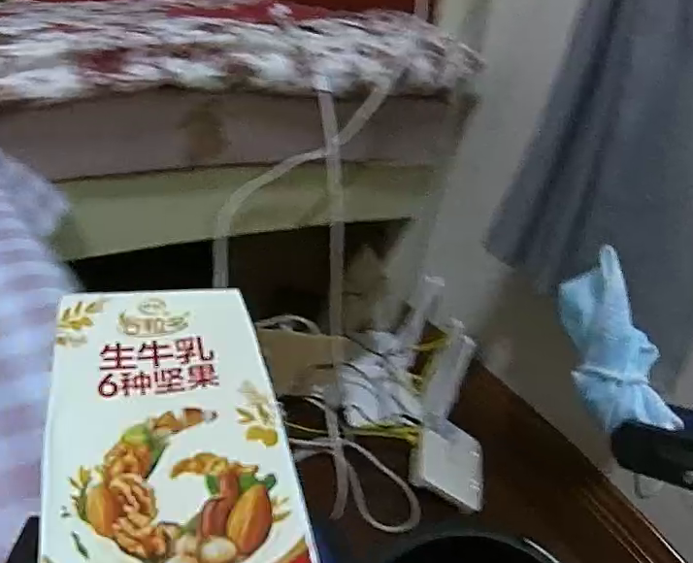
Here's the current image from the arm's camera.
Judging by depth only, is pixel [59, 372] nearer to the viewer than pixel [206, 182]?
Yes
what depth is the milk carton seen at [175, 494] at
About 10.3 centimeters
